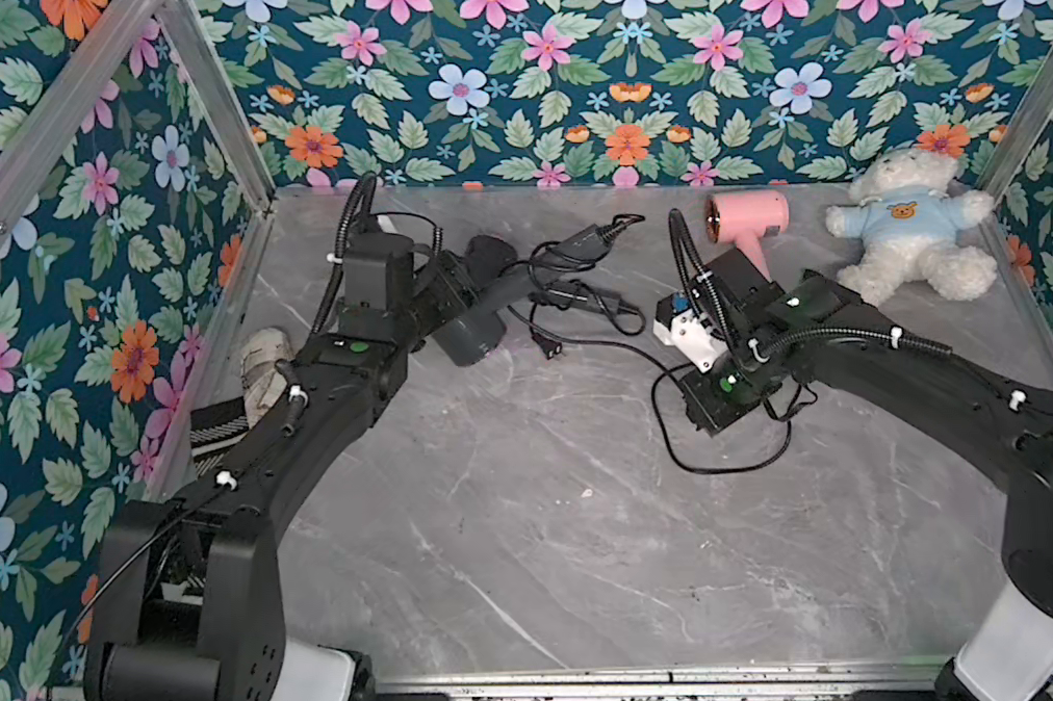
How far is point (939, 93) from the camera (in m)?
1.122
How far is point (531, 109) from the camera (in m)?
1.141
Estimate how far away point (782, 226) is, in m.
1.125
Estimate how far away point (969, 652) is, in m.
0.636
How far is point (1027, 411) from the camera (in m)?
0.498
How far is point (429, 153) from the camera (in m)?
1.208
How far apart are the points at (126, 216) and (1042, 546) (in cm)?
99.7
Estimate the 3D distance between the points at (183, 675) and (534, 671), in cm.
45.4
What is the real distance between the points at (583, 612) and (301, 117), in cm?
80.2
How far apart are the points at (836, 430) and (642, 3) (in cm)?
61.0
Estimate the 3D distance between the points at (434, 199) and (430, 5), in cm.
32.2
